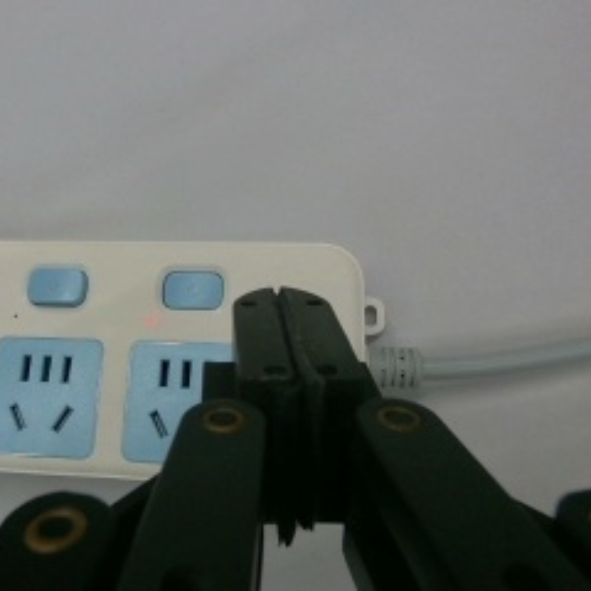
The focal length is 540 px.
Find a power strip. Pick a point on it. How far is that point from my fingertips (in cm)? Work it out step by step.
Where the fingertips would meet: at (279, 331), depth ~ 11.4 cm
Power strip: at (20, 350), depth ~ 16.0 cm
Forward = object depth - fingertip depth = 16.0 - 11.4 = 4.6 cm
Right of the fingertips ~ -7.4 cm
Down from the fingertips ~ 0.9 cm
Distance = sqrt(forward**2 + right**2 + down**2) = sqrt(4.6**2 + (-7.4)**2 + 0.9**2) = 8.8 cm
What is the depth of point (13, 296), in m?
0.165
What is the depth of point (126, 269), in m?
0.164
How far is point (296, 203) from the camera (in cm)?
19.7
